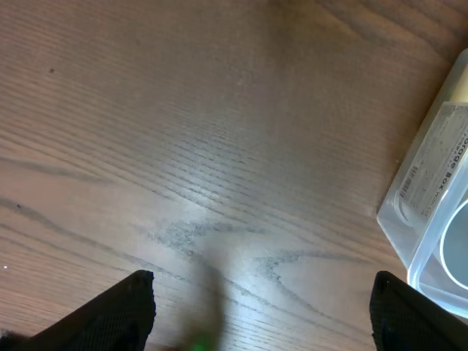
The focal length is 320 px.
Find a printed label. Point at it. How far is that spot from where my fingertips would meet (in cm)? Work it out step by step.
Where the fingertips would meet: pixel (254, 288), depth ≈ 9.5 cm
Printed label: pixel (460, 117), depth ≈ 21.0 cm
Ahead = object depth - fingertip depth = 21.0 - 9.5 = 11.5 cm
Right of the fingertips ≈ 13.6 cm
Down from the fingertips ≈ -7.3 cm
Total distance = √(ahead² + right² + down²) = √(11.5² + 13.6² + (-7.3)²) = 19.2 cm
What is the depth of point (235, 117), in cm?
26.4
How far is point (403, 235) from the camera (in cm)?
22.6
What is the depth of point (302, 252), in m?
0.299
